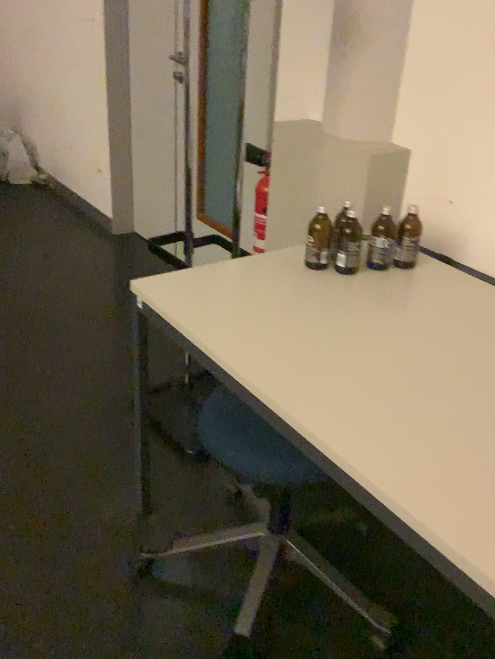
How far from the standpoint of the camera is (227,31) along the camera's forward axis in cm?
289

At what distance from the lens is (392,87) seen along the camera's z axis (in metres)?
2.02

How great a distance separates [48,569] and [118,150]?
2565mm

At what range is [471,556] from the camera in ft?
3.14

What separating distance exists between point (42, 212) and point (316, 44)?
248 cm

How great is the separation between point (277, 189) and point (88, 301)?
1215mm

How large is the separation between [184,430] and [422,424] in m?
1.25

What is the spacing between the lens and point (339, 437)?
3.85ft

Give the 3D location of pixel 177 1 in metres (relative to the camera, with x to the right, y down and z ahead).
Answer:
(-0.31, -1.43, 3.06)

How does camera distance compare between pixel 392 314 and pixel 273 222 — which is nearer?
pixel 392 314

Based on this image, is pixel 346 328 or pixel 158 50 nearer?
pixel 346 328

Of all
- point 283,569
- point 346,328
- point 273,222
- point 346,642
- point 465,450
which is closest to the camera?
point 465,450

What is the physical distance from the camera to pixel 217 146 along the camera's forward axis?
10.3 feet

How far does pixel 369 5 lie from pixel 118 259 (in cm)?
207

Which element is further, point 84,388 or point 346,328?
point 84,388

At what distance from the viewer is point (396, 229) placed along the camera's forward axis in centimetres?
187

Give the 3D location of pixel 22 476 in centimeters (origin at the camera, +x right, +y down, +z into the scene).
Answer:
(-68, 44, 212)

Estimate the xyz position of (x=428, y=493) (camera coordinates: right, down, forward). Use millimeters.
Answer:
(274, 248, 1060)

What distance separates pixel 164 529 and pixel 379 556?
595 millimetres

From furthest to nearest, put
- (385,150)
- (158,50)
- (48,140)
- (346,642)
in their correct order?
(48,140) > (158,50) > (385,150) > (346,642)

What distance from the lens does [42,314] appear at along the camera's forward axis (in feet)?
10.0

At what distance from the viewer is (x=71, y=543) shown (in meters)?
1.90

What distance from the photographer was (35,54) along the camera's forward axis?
4224mm
